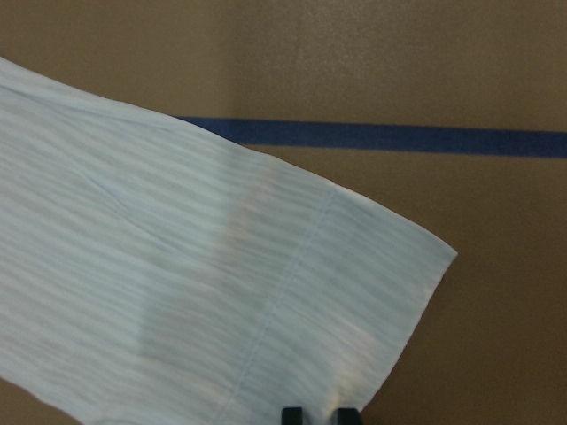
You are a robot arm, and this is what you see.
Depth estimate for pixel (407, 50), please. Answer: 6.3 inches from the camera.
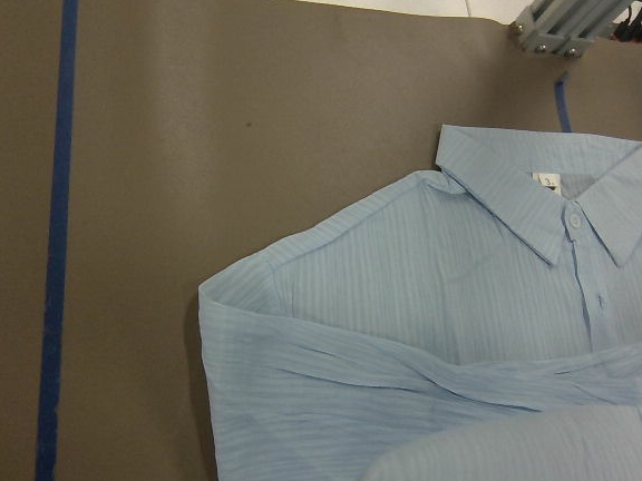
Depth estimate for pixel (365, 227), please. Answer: 14.5 inches from the camera.
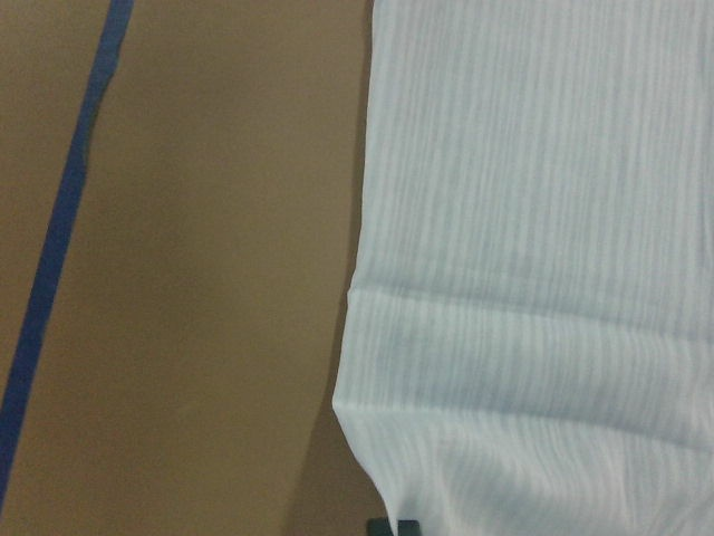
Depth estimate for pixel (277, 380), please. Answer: 7.9 inches from the camera.
